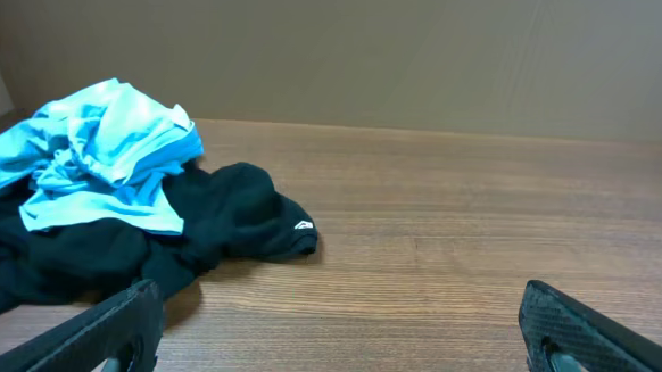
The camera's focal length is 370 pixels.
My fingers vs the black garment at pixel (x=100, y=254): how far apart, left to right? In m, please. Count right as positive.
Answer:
-0.183
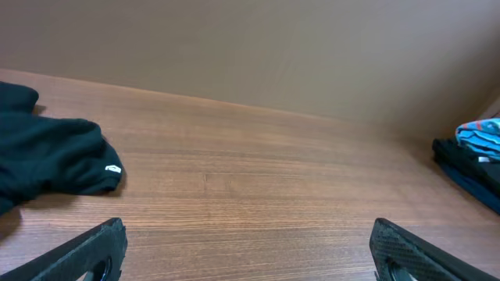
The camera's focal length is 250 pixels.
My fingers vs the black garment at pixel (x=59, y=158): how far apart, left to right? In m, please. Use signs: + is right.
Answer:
-0.212
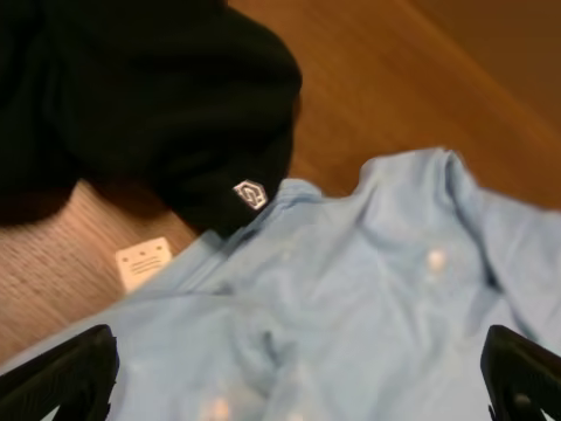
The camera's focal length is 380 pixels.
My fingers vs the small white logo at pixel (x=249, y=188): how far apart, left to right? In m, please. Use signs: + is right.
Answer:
-0.031
